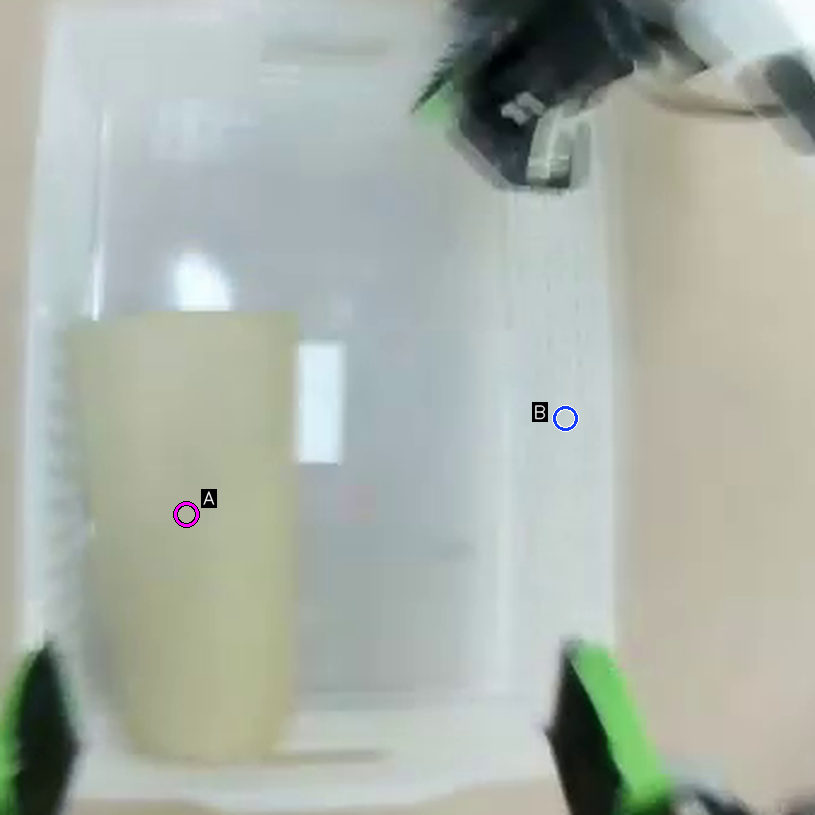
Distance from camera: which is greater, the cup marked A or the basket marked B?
The basket

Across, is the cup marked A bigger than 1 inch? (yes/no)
Yes

